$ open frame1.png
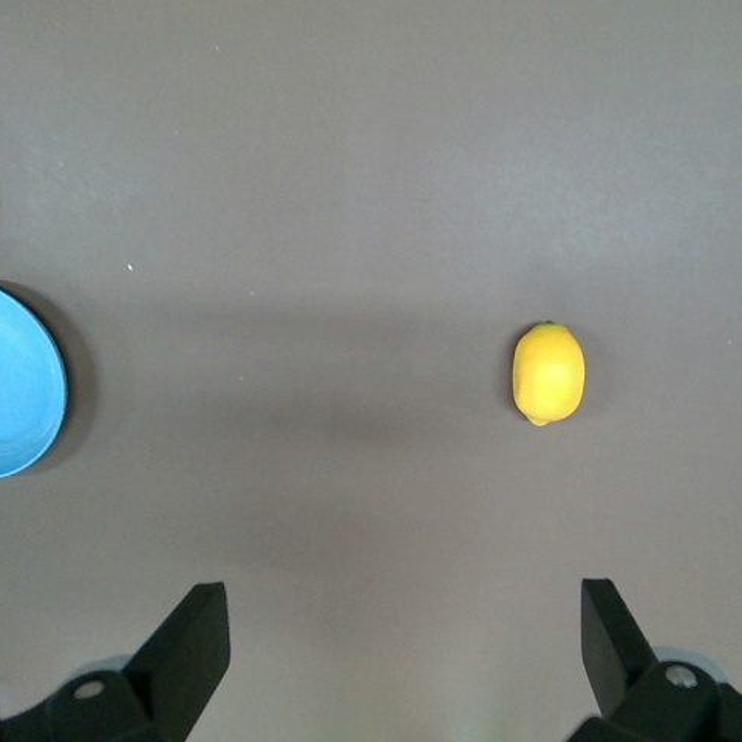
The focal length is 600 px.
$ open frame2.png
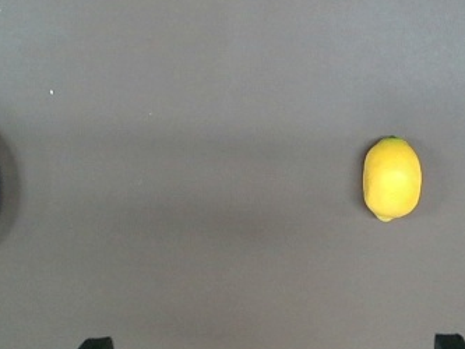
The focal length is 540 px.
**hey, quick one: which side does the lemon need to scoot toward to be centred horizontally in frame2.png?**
Left.

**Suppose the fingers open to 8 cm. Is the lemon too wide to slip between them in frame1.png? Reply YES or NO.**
NO.

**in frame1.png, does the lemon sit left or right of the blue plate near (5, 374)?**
Right.

